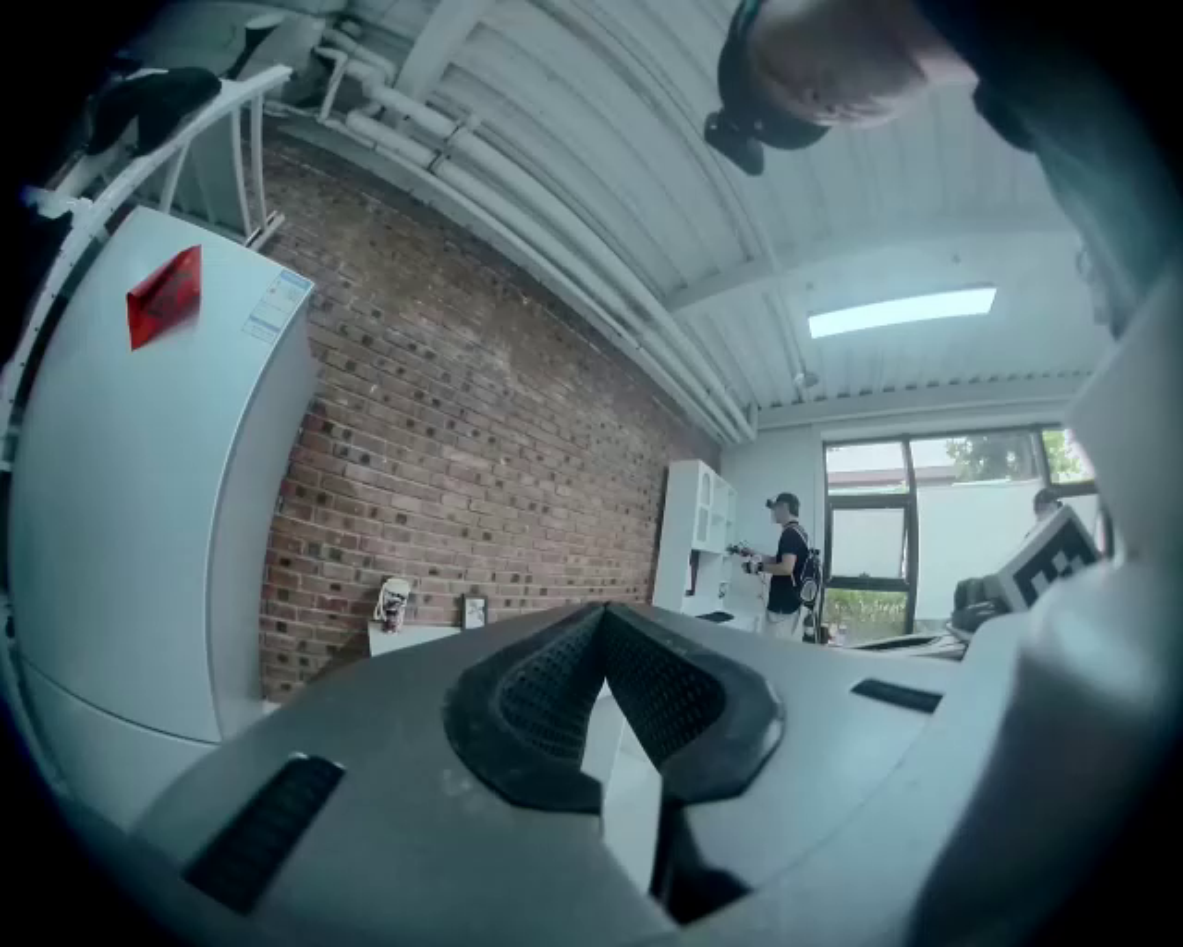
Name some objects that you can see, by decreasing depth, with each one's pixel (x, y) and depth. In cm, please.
- white cabinet: [697, 528]; 187.1 cm
- small picture frame: [474, 609]; 101.4 cm
- white skull figurine: [389, 611]; 72.7 cm

